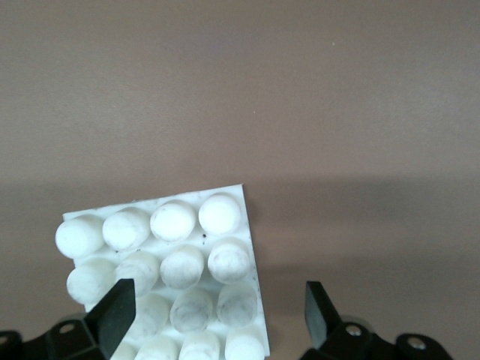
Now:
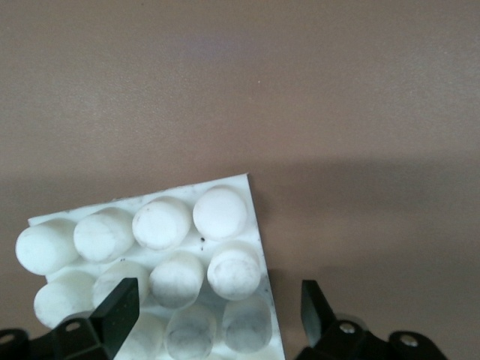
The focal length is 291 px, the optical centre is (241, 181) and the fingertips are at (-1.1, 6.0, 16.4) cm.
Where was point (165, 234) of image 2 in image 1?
[176, 229]
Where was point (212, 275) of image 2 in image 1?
[211, 263]
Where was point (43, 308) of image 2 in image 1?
[74, 285]
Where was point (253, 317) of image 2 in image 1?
[242, 298]
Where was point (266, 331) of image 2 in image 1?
[252, 309]
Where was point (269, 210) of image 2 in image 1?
[259, 214]
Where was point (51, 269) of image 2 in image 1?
[82, 254]
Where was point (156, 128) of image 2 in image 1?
[171, 145]
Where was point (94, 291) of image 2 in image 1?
[116, 273]
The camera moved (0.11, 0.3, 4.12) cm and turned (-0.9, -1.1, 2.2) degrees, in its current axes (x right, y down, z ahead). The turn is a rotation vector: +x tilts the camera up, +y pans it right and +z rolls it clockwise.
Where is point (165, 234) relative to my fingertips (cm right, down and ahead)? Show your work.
In image 1: (176, 229)
Lens distortion: small
With the camera's turn undone = (176, 229) rotated by (0.9, 1.1, -2.2) degrees = (184, 226)
Disparity in x = 184 − 165 = 19 px
Pixels from centre = 184 − 241 = -57 px
Depth = (focal length × move right − pixels from centre × move ahead) / disparity = (291 × 0.11 − (-57) × 4.12) / 19 = (32.01 − (-234.84)) / 19 = 266.85 / 19 = 14.0 cm
Right of the camera = (x − centre x) × depth / focal length = (165 − 241) × 14.0 / 291 = -3.7 cm
Down from the camera = (y − centre y) × depth / focal length = (234 − 181) × 14.0 / 291 = 2.5 cm
Offset = (right, down, depth) − fingertips = (-3.7, 2.5, 14.0) − (-1.1, 6.0, 16.4) = (-2.6, -3.5, -2.4) cm
If I closed now, would that point be between the fingertips? no
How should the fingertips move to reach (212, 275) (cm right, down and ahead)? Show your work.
In image 1: (211, 263)
Lens distortion: small
With the camera's turn undone = (211, 263) rotated by (0.9, 1.1, -2.2) degrees = (220, 259)
Disparity in y = 259 − 275 = -16 px
Pixels from centre = 259 − 181 = 78 px
Depth = (focal length × move down − pixels from centre × move ahead) / disparity = (291 × 0.3 − 78 × 4.12) / (-16) = (87.3 − 321.36) / (-16) = -234.06 / (-16) = 14.6 cm
Right of the camera = (x − centre x) × depth / focal length = (212 − 241) × 14.6 / 291 = -1.5 cm
Down from the camera = (y − centre y) × depth / focal length = (275 − 181) × 14.6 / 291 = 4.7 cm
Offset = (right, down, depth) − fingertips = (-1.5, 4.7, 14.6) − (-1.1, 6.0, 16.4) = (-0.4, -1.3, -1.8) cm
If I closed now, would that point be between the fingertips? maybe
